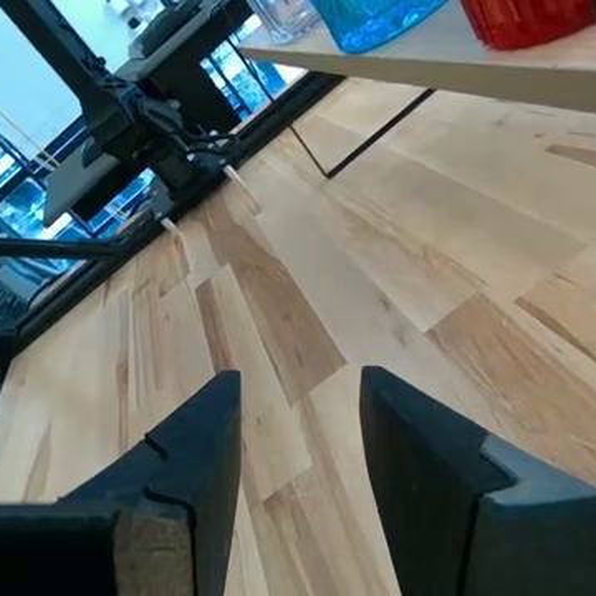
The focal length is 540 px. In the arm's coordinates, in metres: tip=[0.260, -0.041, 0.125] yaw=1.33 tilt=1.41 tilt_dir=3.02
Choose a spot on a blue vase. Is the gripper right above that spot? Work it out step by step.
Blue vase: at (366, 24)
Spot straight below the gripper: below the picture
Gap right in the picture ≈ 0.059 m
Gap up in the picture ≈ 0.146 m
Picture right, in the arm's axes = (cos(yaw), sin(yaw)) = (cos(1.33), sin(1.33)) = (0.238, 0.971)
Picture up, in the arm's axes = (-sin(yaw), cos(yaw)) = (-0.971, 0.238)
Move = gap right * picture right + gap up * picture up = 0.059 * (0.238, 0.971) + 0.146 * (-0.971, 0.238) = (-0.128, 0.092) m
New position = tip + move = (0.260, -0.041) + (-0.128, 0.092) = (0.132, 0.051) m
Length of the move = sqrt((-0.128)^2 + 0.092^2) = 0.158 m
Lined up (within 0.02 m)? 0.158 >= 0.02, so no
